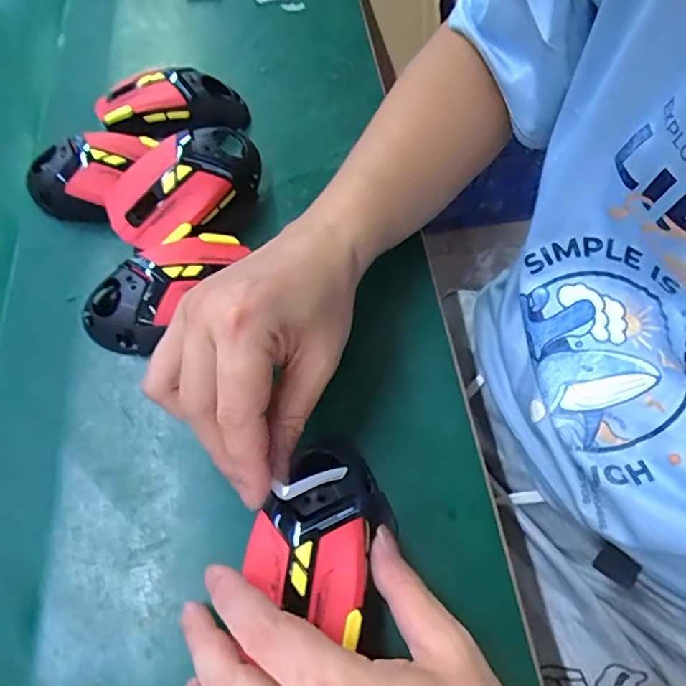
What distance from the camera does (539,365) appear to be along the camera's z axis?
13.29 inches

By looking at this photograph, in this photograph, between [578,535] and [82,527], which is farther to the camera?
[578,535]

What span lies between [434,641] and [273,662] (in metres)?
0.071

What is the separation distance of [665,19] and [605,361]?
17.8 centimetres

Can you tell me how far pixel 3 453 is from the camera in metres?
0.309

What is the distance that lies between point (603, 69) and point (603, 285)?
11.9 centimetres

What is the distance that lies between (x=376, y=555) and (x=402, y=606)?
0.027 meters

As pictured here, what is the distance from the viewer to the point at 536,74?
1.036 feet

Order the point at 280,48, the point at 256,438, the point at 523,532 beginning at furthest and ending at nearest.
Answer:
the point at 280,48 > the point at 523,532 > the point at 256,438

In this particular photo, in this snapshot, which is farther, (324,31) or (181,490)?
(324,31)

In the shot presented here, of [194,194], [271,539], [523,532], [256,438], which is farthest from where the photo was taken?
[523,532]

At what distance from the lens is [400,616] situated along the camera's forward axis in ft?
0.793

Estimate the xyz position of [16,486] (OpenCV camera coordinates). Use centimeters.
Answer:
(-18.7, 8.3, 30.0)

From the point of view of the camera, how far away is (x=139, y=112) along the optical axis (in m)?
0.417

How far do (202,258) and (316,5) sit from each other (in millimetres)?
363

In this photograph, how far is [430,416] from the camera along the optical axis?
0.331m

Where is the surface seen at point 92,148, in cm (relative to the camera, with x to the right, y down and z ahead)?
(-18.4, -14.3, 38.6)

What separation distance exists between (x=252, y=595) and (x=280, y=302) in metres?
0.130

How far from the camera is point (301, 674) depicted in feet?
0.672

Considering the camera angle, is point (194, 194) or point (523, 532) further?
point (523, 532)

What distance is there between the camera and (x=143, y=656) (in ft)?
0.887

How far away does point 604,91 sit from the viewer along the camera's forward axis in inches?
10.31

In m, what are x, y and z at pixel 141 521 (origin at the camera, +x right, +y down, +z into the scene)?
(-0.115, 0.101, 0.297)
